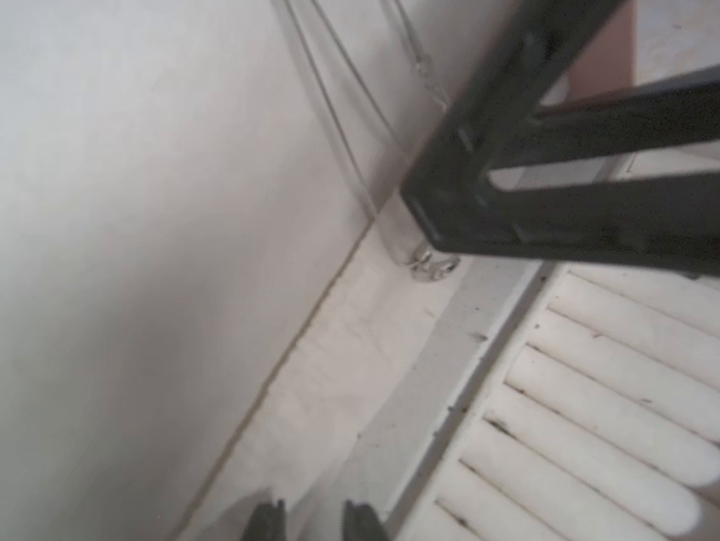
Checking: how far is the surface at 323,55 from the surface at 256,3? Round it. About 2 cm.
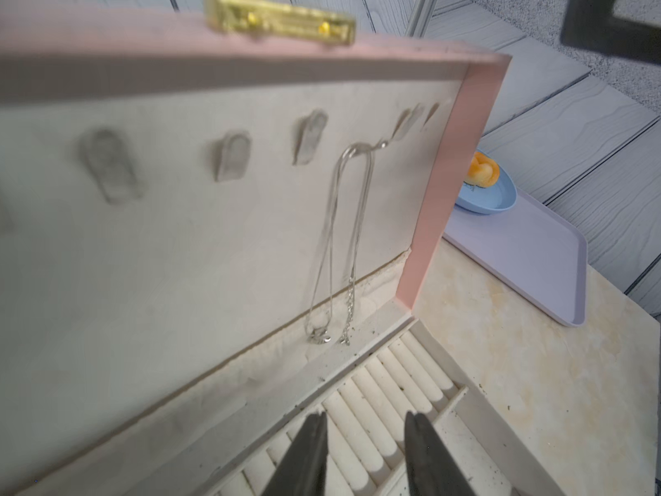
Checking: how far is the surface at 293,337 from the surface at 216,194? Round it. About 10 cm.
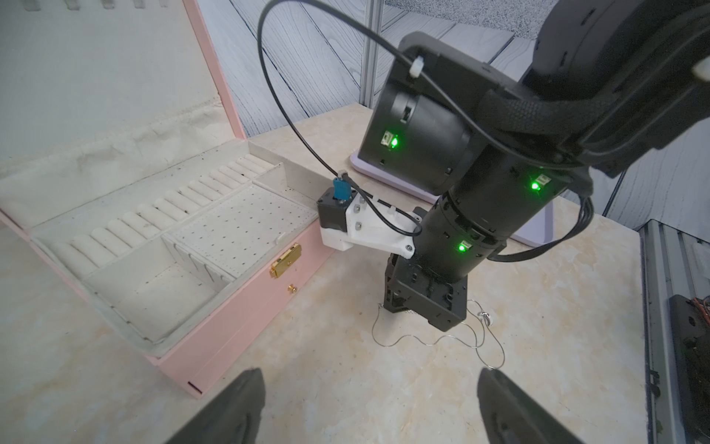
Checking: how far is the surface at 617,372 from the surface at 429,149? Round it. About 34 cm.
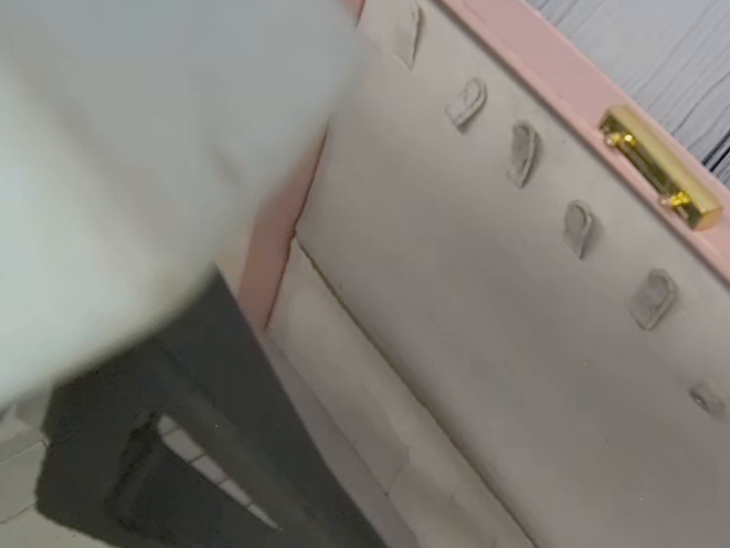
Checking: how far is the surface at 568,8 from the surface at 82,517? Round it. About 49 cm.
